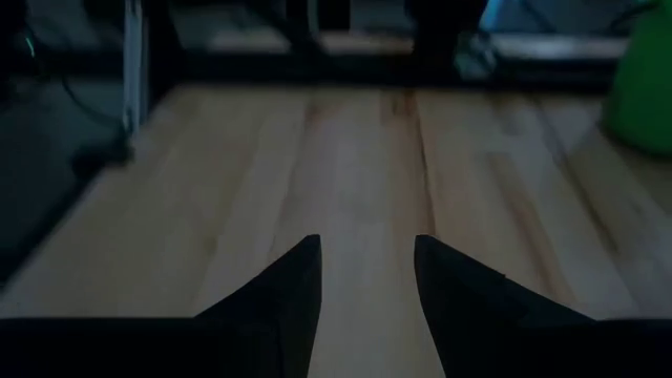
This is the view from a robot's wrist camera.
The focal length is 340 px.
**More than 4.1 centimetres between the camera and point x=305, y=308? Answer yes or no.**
Yes.

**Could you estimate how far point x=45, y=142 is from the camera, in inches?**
14.9 inches.

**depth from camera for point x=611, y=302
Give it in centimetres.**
It's roughly 24.2 centimetres from the lens.

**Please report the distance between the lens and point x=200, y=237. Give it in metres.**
Roughly 0.285 metres from the viewpoint.

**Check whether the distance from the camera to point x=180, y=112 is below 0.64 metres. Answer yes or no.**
Yes.

